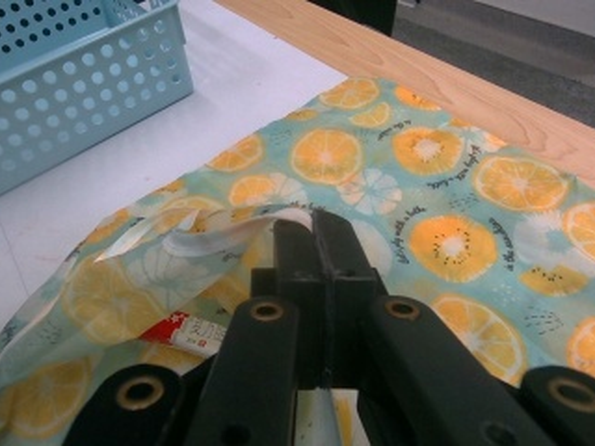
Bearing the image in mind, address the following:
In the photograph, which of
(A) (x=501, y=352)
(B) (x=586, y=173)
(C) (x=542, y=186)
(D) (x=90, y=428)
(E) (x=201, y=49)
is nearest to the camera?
(D) (x=90, y=428)

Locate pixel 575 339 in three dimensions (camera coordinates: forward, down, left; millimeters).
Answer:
(204, 57, -135)

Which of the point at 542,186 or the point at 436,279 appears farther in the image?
the point at 542,186

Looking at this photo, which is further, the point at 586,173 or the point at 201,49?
the point at 201,49

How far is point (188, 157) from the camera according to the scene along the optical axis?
1.027 feet

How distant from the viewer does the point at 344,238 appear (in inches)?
3.78

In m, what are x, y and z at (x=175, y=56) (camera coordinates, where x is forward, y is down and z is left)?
(0.327, -0.138, 0.101)

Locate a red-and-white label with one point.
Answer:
(186, 329)

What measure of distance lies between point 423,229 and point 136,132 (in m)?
0.243

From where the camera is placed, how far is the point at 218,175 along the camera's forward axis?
28.8 cm

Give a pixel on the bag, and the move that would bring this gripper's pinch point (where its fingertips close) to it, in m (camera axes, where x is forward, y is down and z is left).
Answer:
[437, 186], offset (0.156, -0.030, -0.089)

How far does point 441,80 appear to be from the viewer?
0.375m

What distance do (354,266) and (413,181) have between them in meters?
0.206

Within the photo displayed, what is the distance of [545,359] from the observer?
200 millimetres

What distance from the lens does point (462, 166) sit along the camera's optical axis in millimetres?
274

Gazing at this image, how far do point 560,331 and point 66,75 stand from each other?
1.126ft

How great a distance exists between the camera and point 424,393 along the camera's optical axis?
0.174ft

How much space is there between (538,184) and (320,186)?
0.439 ft

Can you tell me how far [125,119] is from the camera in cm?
33.1
